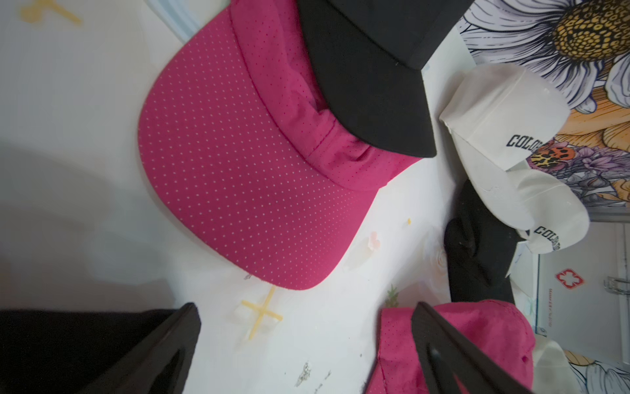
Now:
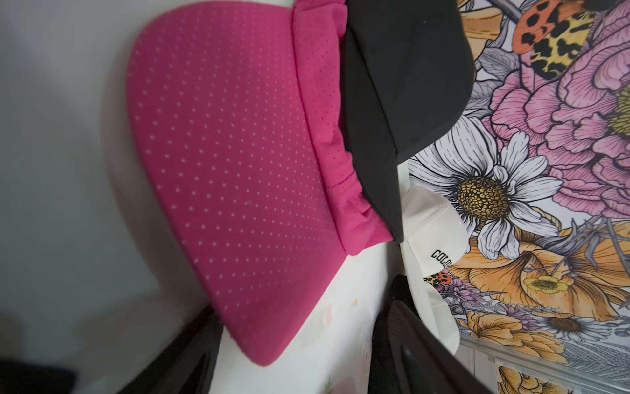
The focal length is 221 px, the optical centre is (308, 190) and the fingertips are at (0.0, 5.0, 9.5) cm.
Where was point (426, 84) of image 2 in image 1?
out of view
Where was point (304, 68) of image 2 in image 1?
[252, 65]
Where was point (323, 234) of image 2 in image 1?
[321, 191]
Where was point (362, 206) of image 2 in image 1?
[356, 151]
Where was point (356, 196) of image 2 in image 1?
[348, 144]
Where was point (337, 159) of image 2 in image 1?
[304, 131]
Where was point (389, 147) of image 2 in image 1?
[388, 66]
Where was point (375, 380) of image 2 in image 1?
[456, 279]
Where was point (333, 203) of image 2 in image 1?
[316, 166]
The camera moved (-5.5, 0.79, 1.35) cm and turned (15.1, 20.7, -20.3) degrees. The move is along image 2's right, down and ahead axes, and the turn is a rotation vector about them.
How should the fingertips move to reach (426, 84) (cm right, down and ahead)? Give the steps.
Match in image 1: out of view, so can't triangulate
Depth: about 18.5 cm
Right of the camera: about 9.9 cm
Down from the camera: about -8.3 cm
Offset = (right, down, depth) - fingertips = (9.9, -8.3, 18.5) - (0.0, 5.0, 9.5) = (9.9, -13.3, 9.0) cm
Between the fingers? no
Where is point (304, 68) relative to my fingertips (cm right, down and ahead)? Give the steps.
Match in image 1: (252, 65)
Lens distortion: small
Corrected for the turn = (252, 65) rotated by (-15.1, -20.7, 20.3) degrees = (210, 97)
Parallax in x = 210 - 304 = -94 px
Pixels from centre = 210 - 308 = -98 px
Depth = (focal length * move right - pixels from centre * move ahead) / parallax = (221 * (-5.5) - (-98) * 1.35) / (-94) = (-1215.5 - (-132.3)) / (-94) = -1083.2 / (-94) = 11.5 cm
Right of the camera: about -0.2 cm
Down from the camera: about -5.9 cm
Offset = (right, down, depth) - fingertips = (-0.2, -5.9, 11.5) - (0.0, 5.0, 9.5) = (-0.2, -10.9, 2.0) cm
Between the fingers? no
